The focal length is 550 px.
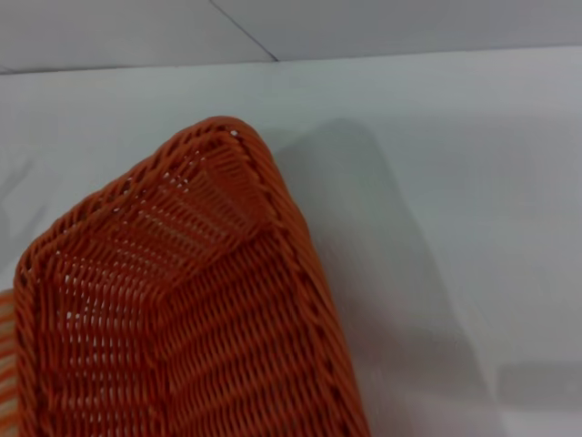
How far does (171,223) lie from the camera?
36.7cm

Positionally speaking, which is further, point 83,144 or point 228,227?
point 83,144

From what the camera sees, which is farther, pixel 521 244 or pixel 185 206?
pixel 185 206

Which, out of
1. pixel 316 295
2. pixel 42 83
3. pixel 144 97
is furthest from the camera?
pixel 42 83

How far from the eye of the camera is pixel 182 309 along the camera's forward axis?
0.390 m

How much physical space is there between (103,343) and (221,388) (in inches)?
3.60

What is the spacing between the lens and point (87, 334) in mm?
375

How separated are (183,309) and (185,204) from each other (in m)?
0.081

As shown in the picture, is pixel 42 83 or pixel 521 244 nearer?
pixel 521 244

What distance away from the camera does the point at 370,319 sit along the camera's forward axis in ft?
1.054

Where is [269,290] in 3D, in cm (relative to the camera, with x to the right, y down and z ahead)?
(-1.8, 4.6, 35.4)

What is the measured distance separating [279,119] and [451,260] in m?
0.166

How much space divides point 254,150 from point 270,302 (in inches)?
4.00

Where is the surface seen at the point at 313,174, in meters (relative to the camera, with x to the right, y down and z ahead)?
(0.011, -0.031, 0.372)

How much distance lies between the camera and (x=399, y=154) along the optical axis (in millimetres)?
343

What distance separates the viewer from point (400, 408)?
29.8 cm

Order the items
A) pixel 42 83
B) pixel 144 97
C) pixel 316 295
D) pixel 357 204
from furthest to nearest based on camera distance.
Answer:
pixel 42 83, pixel 144 97, pixel 357 204, pixel 316 295

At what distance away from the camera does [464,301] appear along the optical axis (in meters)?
0.298

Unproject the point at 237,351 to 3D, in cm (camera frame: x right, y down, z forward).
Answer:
(-3.8, 8.4, 35.1)

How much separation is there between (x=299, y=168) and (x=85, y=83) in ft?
0.972

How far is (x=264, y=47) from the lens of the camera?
40.4cm

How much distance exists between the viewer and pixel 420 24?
32.3 centimetres

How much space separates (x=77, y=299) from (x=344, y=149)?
209 mm
